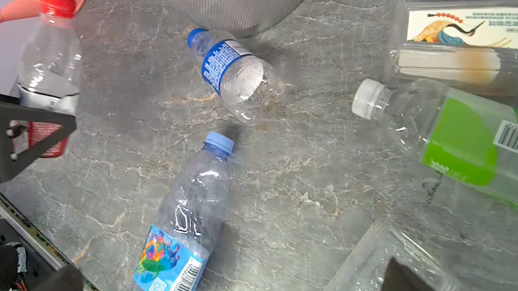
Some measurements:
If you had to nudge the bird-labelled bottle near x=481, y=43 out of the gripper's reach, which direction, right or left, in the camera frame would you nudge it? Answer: right
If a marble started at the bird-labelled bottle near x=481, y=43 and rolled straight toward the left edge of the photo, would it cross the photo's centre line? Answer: yes
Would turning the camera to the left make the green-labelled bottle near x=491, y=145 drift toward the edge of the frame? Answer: yes
